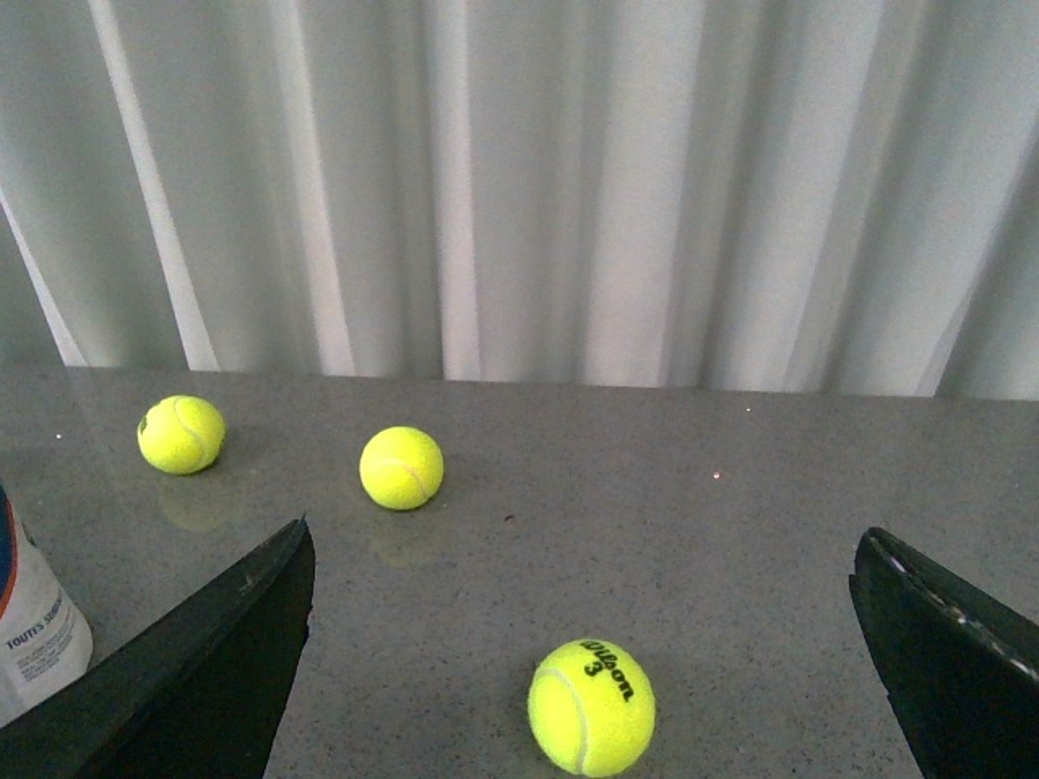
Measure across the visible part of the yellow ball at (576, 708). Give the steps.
Real span ≈ 6.7 cm
Edges: (528, 708), (655, 708)
Span in the image = 655 - 528 = 127 px
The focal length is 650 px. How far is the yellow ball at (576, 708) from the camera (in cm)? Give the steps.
Distance = focal length · real span / span in the image = 650 · 6.7 / 127 = 34.3 cm
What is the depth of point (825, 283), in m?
0.666
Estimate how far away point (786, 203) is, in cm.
62.9
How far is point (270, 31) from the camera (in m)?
0.566
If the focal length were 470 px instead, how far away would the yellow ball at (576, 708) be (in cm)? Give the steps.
Distance = focal length · real span / span in the image = 470 · 6.7 / 127 = 24.8 cm
